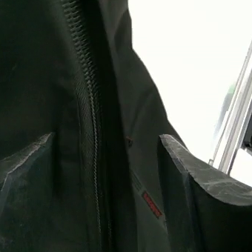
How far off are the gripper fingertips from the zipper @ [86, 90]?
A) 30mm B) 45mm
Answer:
A)
